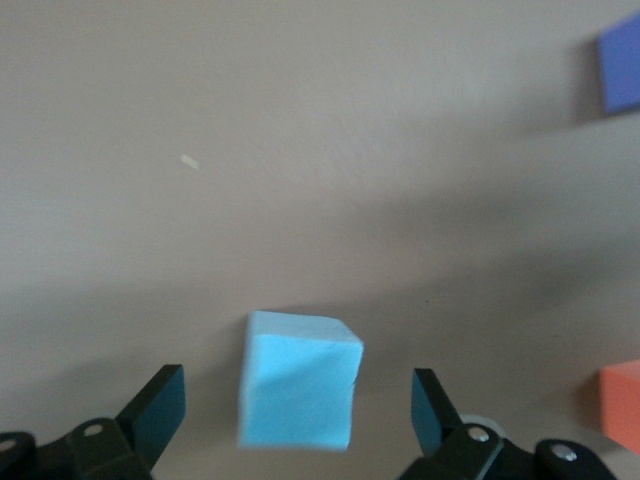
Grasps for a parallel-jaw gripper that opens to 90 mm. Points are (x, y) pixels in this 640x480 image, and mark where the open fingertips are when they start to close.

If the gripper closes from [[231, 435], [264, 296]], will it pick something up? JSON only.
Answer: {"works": true}

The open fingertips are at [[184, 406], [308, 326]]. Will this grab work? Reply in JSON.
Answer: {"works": false, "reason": "finger_hits_object"}

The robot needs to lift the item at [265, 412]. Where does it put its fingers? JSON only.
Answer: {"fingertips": [[226, 367], [358, 375]]}

